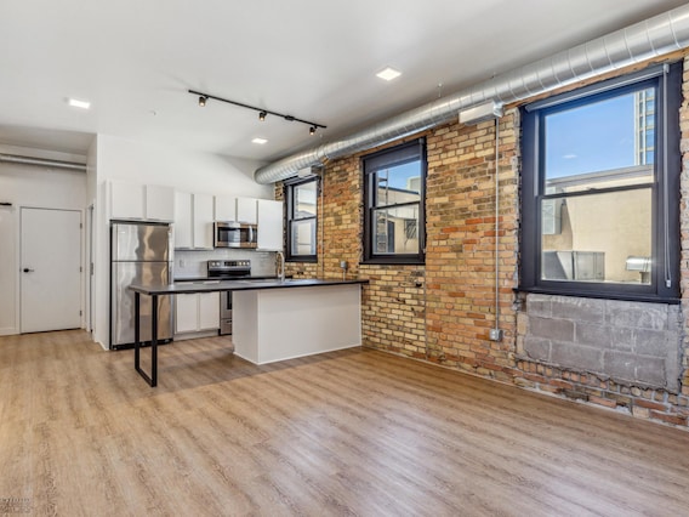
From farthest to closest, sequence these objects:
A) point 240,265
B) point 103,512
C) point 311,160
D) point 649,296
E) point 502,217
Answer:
point 240,265, point 311,160, point 502,217, point 649,296, point 103,512

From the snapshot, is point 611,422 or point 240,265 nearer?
point 611,422

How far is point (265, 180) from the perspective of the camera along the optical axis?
6.84 m

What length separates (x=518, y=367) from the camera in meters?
3.75

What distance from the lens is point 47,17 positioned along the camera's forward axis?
9.36 feet

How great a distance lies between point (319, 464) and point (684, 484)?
77.9 inches

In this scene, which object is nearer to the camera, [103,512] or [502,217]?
[103,512]

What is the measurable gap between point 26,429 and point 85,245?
4.58 m

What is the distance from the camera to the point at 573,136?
358cm

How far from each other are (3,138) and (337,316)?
207 inches

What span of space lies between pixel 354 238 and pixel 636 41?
3651mm

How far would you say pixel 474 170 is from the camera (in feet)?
13.5

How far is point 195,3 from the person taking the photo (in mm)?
2697

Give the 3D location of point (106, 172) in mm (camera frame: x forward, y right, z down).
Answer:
(5621, -3287, -1181)

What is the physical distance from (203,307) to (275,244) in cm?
165

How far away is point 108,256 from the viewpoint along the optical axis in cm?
540

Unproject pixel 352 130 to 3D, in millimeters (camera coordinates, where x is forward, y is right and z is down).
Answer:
(5417, 108, -1712)

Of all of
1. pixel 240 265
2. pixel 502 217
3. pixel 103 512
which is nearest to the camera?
pixel 103 512

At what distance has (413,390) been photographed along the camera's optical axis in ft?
12.1

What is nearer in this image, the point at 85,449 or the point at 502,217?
the point at 85,449

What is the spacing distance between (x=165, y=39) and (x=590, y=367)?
14.0ft

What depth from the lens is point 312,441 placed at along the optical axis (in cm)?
267

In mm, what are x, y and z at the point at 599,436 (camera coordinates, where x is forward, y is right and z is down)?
(2728, 1731, 1204)
